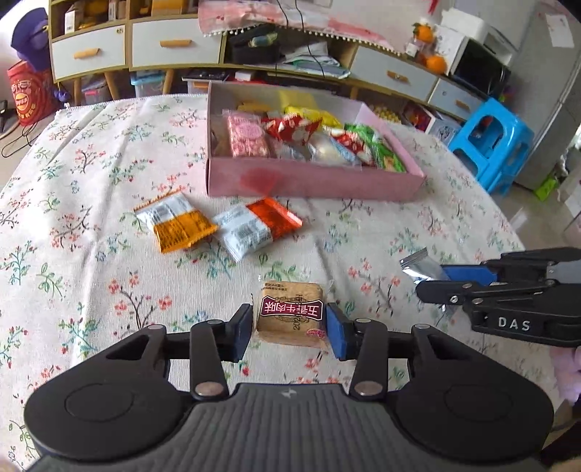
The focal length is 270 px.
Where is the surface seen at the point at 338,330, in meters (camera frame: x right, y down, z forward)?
(0.021, 0.035, 0.109)

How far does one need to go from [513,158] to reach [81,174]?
1637 mm

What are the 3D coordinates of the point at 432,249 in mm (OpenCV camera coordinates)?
(164, 3, 277)

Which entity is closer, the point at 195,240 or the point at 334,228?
the point at 195,240

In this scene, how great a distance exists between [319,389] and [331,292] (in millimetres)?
152

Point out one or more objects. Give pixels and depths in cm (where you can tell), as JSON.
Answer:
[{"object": "maroon label", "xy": [292, 312], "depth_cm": 14.1}, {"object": "red-and-white packet", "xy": [256, 227], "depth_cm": 21.8}, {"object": "red bag", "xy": [27, 94]}, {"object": "silver packet", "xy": [416, 263]}, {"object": "pink box", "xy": [312, 182], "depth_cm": 25.7}, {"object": "blue plastic stool", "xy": [490, 145]}]

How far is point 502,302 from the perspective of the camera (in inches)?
4.74

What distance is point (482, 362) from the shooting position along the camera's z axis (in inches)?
2.40

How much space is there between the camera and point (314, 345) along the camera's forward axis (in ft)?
0.460

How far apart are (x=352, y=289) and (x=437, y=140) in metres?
0.476

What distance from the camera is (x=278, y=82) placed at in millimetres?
971

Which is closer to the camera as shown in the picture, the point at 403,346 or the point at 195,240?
the point at 403,346

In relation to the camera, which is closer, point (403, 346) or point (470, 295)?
point (403, 346)

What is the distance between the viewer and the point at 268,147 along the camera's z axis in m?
0.265

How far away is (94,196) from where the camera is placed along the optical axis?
8.49 inches

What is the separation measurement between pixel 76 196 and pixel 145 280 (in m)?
0.137

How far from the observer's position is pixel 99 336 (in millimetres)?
148

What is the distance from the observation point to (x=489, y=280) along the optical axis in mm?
177
